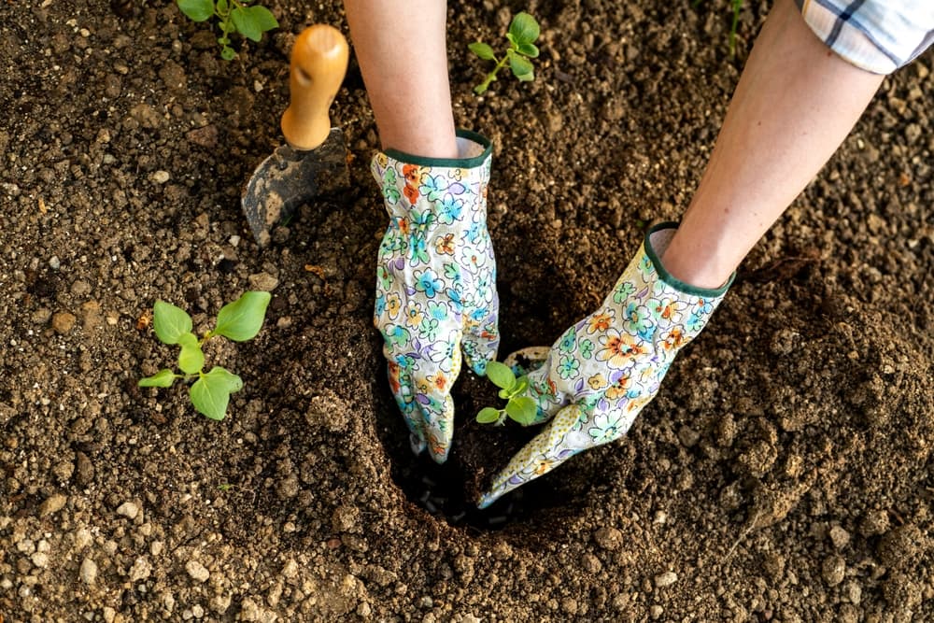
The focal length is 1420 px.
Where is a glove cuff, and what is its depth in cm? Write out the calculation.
Position in the image: (465, 153)
Edges: (377, 156), (492, 148)
Size in pixels = √((492 − 377)² + (156 − 148)²) = 115 px
Real size ≈ 8.8 cm
Distance = focal length × real size / size in pixels = 1420 × 8.8 / 115 = 108.7 cm
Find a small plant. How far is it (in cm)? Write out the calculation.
Position in the image: (192, 354)
Edges: (167, 387), (245, 292)
Size in pixels = √((245 − 167)² + (387 − 292)²) = 123 px
Real size ≈ 8.6 cm
Distance = focal length × real size / size in pixels = 1420 × 8.6 / 123 = 99.3 cm
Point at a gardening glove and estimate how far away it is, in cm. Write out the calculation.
Position in the image: (436, 282)
Edges: (433, 459), (461, 131)
Size in pixels = √((461 − 433)² + (459 − 131)²) = 329 px
Real size ≈ 24.9 cm
Distance = focal length × real size / size in pixels = 1420 × 24.9 / 329 = 107.5 cm
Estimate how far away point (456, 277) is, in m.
1.07
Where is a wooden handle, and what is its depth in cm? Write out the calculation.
Position in the image: (314, 84)
Edges: (300, 148), (326, 24)
Size in pixels = √((326 − 300)² + (148 − 24)²) = 127 px
Real size ≈ 8.1 cm
Distance = focal length × real size / size in pixels = 1420 × 8.1 / 127 = 90.6 cm
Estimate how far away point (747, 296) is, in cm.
120.1
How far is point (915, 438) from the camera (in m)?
1.14
